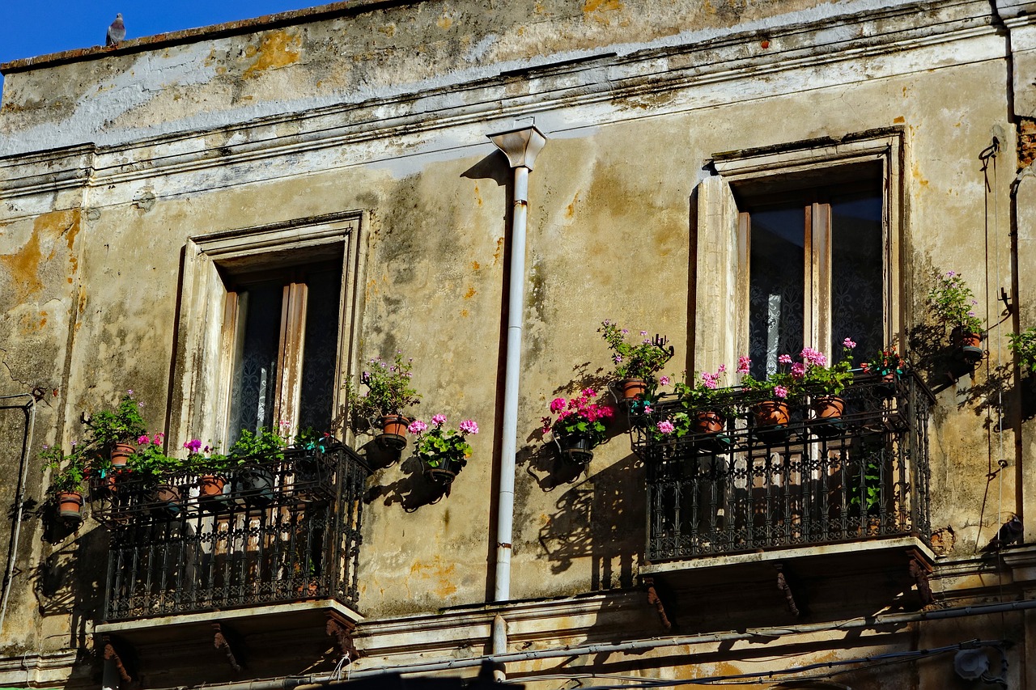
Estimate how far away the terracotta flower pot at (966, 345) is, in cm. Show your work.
Edge pixels: (968, 329), (968, 363)
Real span: about 20.3 cm
Apparent span = 363 - 329 = 34 px
Focal length: about 2110 px
Distance from the camera = focal length * real span / apparent span = 2110 * 20.3 / 34 = 1259.8 cm
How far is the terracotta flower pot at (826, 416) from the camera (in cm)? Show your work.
Edge pixels: (827, 395), (827, 437)
Real span: about 24.7 cm
Apparent span = 437 - 395 = 42 px
Distance from the camera = focal length * real span / apparent span = 2110 * 24.7 / 42 = 1240.9 cm
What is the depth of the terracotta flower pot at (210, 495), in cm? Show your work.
Edge pixels: (212, 474), (212, 511)
Real span: about 24.6 cm
Apparent span = 511 - 474 = 37 px
Distance from the camera = focal length * real span / apparent span = 2110 * 24.6 / 37 = 1402.9 cm
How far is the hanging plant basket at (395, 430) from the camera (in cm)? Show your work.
Edge pixels: (394, 413), (389, 450)
Real span: about 24.2 cm
Apparent span = sqrt((394 - 389)^2 + (450 - 413)^2) = 37 px
Distance from the camera = focal length * real span / apparent span = 2110 * 24.2 / 37 = 1380.1 cm
